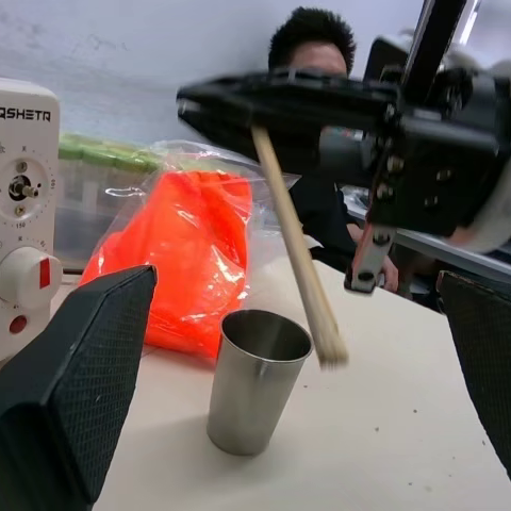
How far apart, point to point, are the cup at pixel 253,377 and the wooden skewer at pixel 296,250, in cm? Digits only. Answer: 16.9
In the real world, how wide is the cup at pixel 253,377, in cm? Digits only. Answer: 5.1
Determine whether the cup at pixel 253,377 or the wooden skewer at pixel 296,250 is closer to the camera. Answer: wooden skewer
